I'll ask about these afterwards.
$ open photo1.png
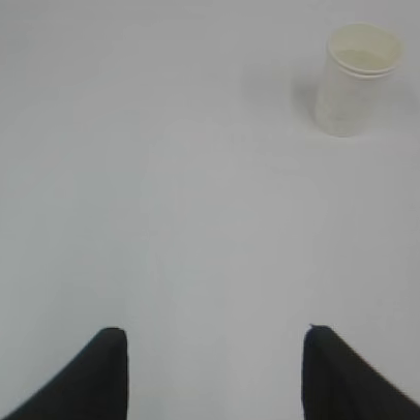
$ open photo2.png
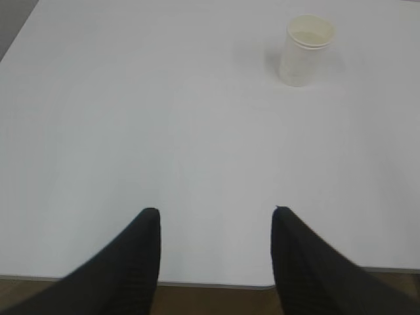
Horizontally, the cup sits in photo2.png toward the right.
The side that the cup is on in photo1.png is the right.
